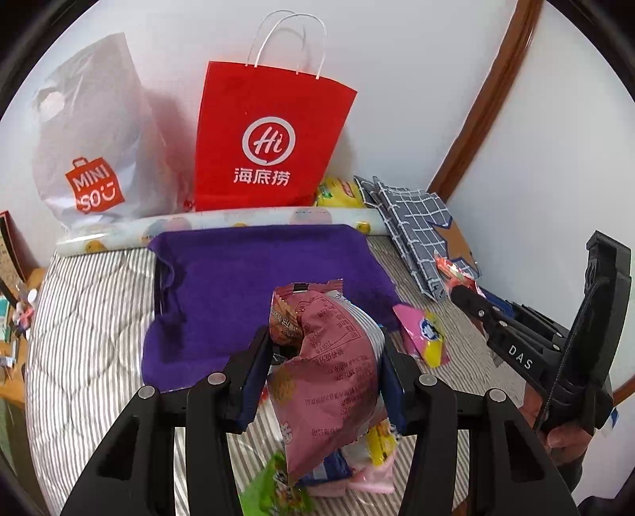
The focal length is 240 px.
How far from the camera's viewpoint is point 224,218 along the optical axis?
0.353 meters

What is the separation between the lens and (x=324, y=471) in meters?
0.172

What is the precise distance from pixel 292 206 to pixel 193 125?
255 millimetres

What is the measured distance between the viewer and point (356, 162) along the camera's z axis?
565 millimetres

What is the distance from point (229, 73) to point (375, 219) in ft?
1.297

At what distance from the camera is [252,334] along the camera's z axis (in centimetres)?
28.6

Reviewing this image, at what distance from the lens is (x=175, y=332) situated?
9.47 inches

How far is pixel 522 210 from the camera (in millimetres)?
481

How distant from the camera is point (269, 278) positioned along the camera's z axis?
0.354 m

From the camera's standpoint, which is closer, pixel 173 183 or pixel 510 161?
pixel 173 183

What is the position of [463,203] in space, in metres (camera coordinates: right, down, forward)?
(0.441, -0.211, 0.659)

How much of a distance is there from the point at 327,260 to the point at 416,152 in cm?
44.6

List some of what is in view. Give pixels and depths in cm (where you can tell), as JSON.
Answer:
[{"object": "white plastic bag", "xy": [95, 158]}, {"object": "purple cloth", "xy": [258, 274], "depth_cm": 35.1}, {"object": "striped bed", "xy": [91, 301]}, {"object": "red paper bag", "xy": [270, 138], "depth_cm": 33.7}, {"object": "puffy pink snack packet", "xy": [337, 377], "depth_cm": 8.9}]

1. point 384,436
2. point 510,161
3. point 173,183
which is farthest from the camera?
point 510,161

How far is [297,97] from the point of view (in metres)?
0.294

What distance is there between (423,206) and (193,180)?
559mm

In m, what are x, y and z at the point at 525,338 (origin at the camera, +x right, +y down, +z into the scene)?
(0.137, 0.046, 0.118)

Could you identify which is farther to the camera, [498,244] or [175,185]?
[498,244]
